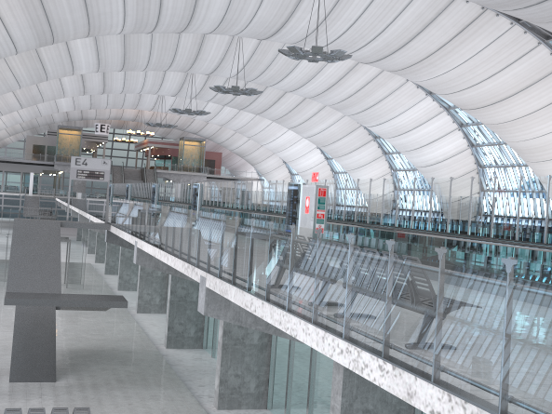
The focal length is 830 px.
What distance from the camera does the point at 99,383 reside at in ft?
89.8

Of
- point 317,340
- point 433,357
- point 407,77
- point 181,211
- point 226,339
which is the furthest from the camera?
point 407,77

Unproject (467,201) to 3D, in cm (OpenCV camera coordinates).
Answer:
(432, -13, 1837)

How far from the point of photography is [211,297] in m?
14.9

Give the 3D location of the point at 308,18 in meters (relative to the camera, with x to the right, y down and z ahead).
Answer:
(1.96, -11.35, 49.33)

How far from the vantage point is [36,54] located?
61687 mm

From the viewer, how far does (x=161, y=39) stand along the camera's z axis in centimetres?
6333

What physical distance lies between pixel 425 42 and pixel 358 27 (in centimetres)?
440

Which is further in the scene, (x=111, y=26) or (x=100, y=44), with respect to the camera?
(x=100, y=44)

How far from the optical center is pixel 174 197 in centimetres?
5636

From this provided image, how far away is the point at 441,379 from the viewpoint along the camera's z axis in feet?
20.5

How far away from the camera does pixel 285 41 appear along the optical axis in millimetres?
54313

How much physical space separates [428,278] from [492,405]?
1.30 metres

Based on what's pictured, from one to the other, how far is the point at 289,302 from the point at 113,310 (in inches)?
1403

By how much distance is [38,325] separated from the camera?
100 feet

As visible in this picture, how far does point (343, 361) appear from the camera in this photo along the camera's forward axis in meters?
8.25

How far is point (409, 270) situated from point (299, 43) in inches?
1921

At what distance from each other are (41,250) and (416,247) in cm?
2466

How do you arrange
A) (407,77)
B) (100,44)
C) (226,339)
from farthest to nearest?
1. (100,44)
2. (407,77)
3. (226,339)

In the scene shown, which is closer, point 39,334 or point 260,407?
point 260,407

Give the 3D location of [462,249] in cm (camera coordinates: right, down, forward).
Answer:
(352, 81, 1545)

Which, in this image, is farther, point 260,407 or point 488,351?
point 260,407

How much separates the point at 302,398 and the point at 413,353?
16.5 metres
